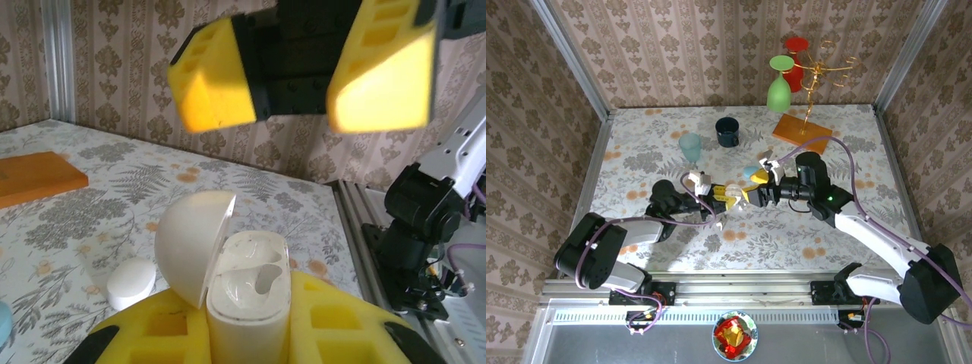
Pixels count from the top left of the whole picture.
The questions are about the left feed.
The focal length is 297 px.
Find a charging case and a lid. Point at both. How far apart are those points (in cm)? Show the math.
Charging case: pixel (250, 300), depth ≈ 6.7 cm
Lid: pixel (191, 242), depth ≈ 6.8 cm
Gap in the image plane ≈ 1.9 cm
Depth gap = 6.8 - 6.7 = 0.1 cm
Total distance = √(gap in the image plane² + depth gap²) = √(1.9² + 0.1²) = 1.9 cm
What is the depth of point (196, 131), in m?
0.134
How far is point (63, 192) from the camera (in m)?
0.456
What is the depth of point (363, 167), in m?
0.718
